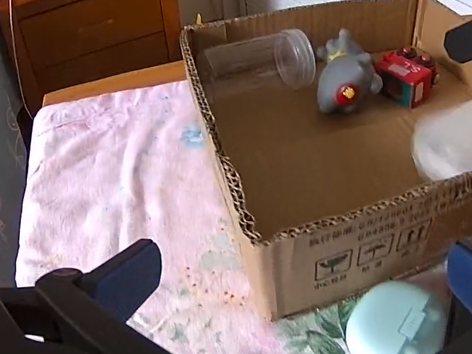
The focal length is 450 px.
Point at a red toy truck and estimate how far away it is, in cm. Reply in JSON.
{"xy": [406, 77], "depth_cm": 36.5}
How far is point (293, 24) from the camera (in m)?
0.41
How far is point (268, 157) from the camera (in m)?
0.32
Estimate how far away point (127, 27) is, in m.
1.08
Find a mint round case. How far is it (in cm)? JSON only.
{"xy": [394, 327], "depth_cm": 21.6}
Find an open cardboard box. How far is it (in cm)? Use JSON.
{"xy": [406, 234], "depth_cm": 22.9}
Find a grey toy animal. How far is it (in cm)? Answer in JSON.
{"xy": [346, 89], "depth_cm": 33.8}
